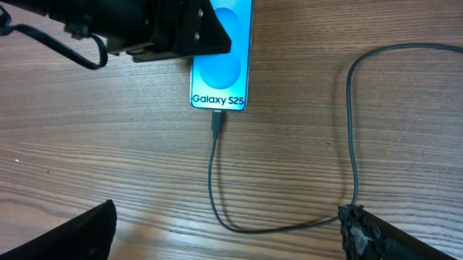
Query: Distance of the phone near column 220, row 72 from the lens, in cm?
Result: approximately 28.8 cm
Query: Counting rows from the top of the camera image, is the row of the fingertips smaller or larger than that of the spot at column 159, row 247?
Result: smaller
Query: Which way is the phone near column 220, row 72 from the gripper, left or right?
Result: left
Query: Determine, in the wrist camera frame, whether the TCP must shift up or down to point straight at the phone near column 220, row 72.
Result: up
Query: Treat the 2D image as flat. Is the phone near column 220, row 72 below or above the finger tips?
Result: above
